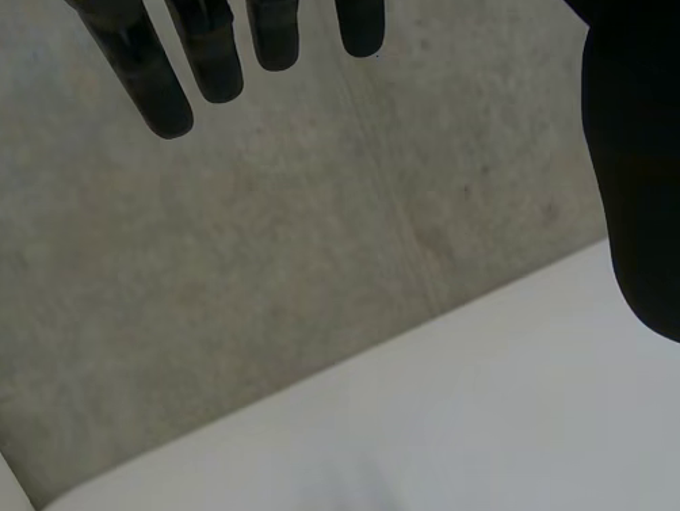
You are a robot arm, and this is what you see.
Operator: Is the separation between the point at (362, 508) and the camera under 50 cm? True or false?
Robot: true
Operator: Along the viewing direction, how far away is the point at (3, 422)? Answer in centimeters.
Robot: 66.9 cm
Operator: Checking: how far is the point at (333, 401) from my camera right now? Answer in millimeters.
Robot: 617 mm
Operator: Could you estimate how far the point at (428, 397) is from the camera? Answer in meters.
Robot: 0.529 m
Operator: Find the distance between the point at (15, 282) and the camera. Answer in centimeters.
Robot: 65.2 cm
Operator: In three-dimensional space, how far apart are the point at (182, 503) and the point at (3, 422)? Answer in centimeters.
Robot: 29.0 cm
